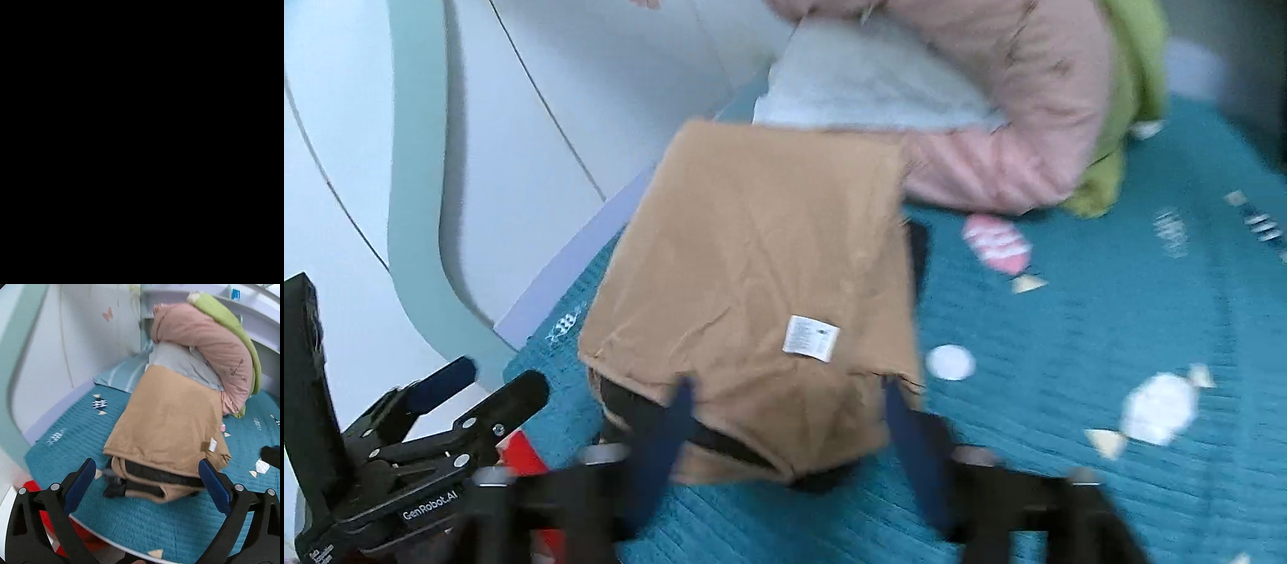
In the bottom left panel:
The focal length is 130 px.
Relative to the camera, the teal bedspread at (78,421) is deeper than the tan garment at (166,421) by 230 mm.
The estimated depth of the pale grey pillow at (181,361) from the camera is 471 mm.
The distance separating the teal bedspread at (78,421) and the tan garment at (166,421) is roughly 370 mm.
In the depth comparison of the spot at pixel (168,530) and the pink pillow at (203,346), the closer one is the spot at pixel (168,530).
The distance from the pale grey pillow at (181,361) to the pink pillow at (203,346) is 113 mm.
